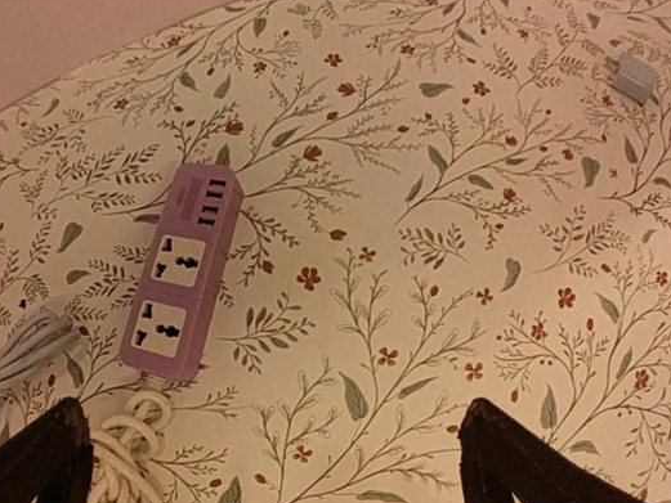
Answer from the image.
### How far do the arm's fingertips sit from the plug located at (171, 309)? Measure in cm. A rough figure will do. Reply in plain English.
The plug located at (171, 309) is located 20 cm from the end effector's fingertips.

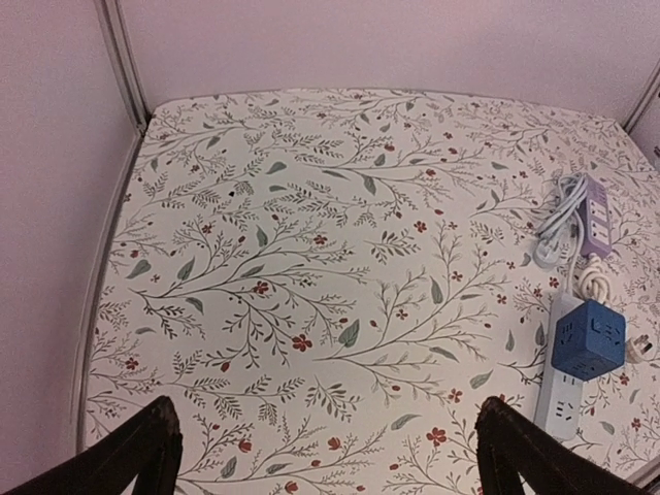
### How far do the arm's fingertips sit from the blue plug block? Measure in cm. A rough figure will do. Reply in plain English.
The blue plug block is located 30 cm from the end effector's fingertips.

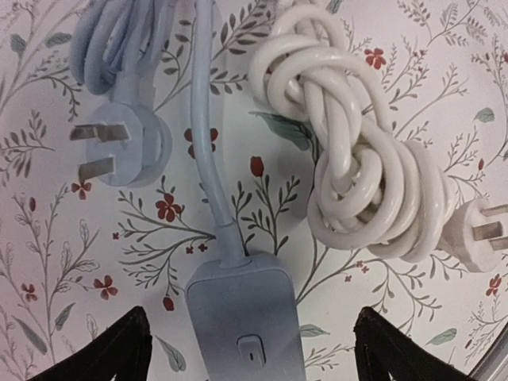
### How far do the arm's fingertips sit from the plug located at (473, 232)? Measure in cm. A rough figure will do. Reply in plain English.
The plug located at (473, 232) is located 10 cm from the end effector's fingertips.

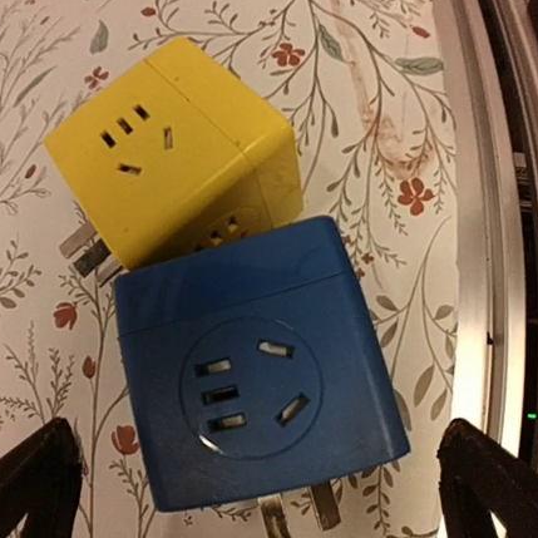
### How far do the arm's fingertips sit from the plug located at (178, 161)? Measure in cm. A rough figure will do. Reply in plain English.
The plug located at (178, 161) is located 8 cm from the end effector's fingertips.

